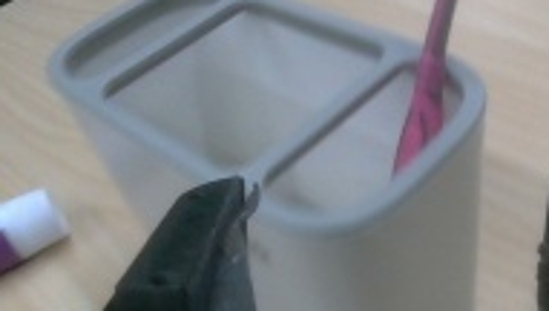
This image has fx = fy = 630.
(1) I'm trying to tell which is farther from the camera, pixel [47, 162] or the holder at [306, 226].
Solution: Pixel [47, 162]
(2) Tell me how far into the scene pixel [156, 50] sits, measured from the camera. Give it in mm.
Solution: 223 mm
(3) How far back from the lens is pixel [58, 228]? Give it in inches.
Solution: 12.5 in
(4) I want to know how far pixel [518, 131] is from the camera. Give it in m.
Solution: 0.315 m
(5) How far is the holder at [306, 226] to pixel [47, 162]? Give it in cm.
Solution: 27.2 cm
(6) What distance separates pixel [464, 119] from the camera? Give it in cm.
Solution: 16.2 cm
